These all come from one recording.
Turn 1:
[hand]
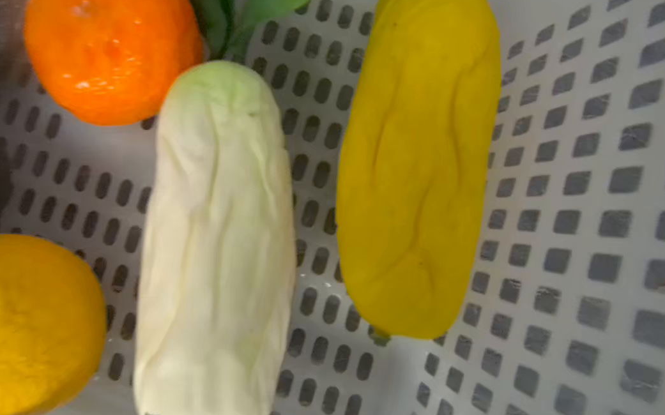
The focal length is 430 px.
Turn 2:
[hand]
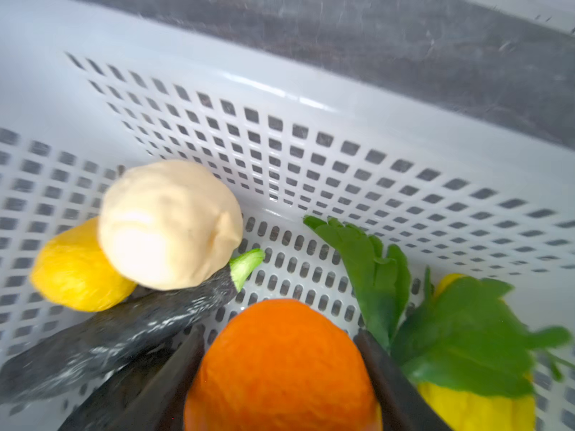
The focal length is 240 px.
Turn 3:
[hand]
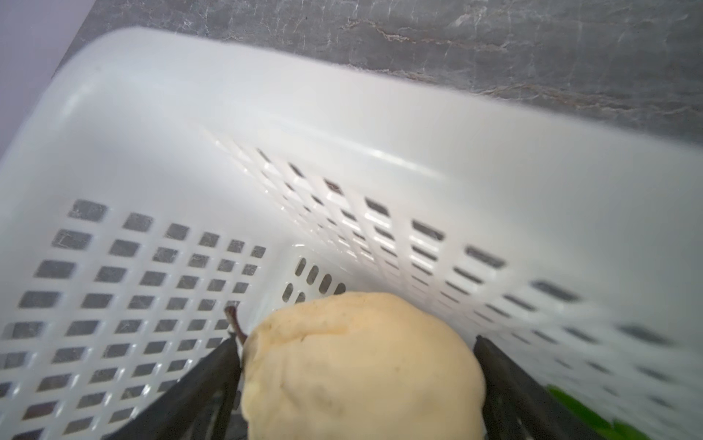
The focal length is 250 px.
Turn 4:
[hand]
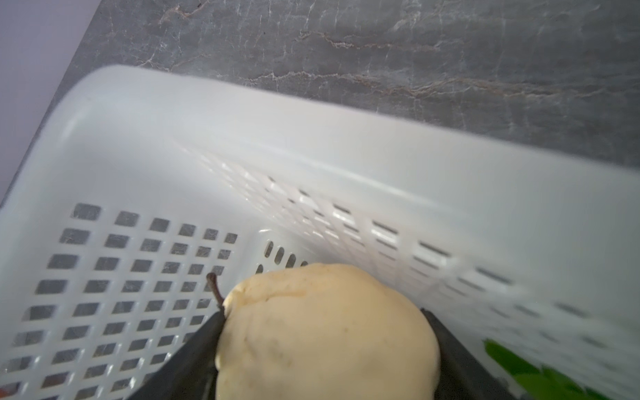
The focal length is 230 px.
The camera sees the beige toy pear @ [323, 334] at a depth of 7.2 centimetres.
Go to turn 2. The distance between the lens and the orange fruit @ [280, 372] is 6.6 centimetres.
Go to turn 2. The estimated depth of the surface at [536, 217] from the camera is 10.3 centimetres.
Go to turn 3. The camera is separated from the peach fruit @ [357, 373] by 6.9 centimetres.
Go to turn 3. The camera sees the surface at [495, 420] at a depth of 8.1 centimetres.
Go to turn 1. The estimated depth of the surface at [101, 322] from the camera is 14.3 centimetres.
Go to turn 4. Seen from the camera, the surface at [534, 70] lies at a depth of 12.0 centimetres.
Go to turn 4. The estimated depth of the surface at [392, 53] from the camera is 15.4 centimetres.
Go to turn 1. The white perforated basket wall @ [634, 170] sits 11.1 centimetres from the camera.
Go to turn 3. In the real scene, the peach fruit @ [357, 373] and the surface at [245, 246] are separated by 8.9 centimetres, point to point.
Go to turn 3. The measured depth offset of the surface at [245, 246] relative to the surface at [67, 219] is 5.1 centimetres.
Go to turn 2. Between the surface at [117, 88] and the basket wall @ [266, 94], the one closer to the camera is the basket wall @ [266, 94].
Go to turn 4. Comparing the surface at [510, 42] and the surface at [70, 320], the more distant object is the surface at [510, 42].
